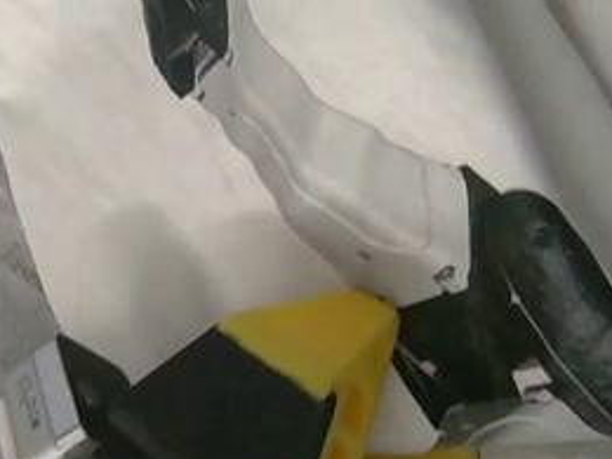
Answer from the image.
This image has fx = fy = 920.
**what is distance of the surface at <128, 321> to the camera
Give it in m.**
0.340 m.

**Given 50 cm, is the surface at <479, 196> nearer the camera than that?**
Yes.

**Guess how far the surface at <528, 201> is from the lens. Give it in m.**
0.192 m.

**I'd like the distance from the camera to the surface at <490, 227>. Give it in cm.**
19.9 cm.

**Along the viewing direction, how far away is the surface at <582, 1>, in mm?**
217 mm.

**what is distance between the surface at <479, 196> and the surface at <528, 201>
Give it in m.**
0.010 m.

